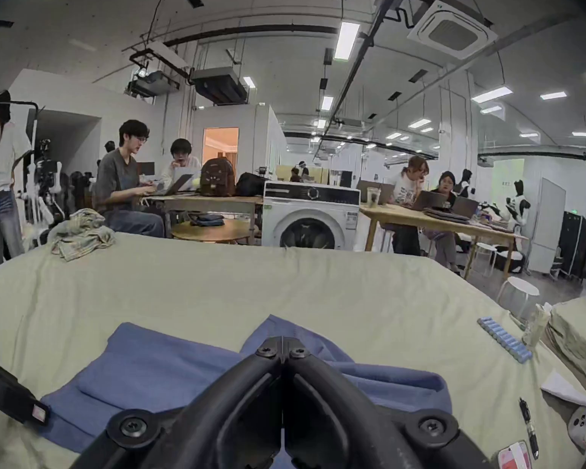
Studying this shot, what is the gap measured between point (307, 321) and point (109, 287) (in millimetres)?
537

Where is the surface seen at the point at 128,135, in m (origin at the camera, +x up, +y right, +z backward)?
(0.755, -1.199, -1.175)

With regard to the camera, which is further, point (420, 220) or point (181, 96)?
point (181, 96)

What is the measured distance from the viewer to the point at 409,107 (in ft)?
20.05

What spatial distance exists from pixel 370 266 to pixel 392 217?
0.59 m

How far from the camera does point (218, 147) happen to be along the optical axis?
585.4 centimetres

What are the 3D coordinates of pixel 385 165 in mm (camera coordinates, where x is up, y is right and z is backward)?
(2526, 3375, -7217)

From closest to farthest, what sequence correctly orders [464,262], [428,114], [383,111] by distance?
[464,262]
[428,114]
[383,111]

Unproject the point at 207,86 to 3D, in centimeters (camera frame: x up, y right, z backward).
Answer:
(363.6, -201.5, -420.0)

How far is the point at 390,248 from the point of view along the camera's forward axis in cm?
216.0

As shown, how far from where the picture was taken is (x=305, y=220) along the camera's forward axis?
1313 mm

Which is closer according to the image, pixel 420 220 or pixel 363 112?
pixel 420 220

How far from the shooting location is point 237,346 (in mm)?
339

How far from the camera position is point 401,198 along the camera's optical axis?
1.95 meters

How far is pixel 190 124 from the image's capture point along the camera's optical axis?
534.7 cm

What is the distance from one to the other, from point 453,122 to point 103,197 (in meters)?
7.42

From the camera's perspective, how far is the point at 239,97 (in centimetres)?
508.6

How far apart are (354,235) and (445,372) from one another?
42.07 inches

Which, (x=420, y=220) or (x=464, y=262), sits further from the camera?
(x=464, y=262)

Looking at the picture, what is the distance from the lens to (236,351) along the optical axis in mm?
326

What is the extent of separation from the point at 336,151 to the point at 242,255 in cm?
757.9

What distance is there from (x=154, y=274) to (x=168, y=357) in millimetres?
369

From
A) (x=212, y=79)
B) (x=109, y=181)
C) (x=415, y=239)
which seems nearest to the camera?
(x=109, y=181)
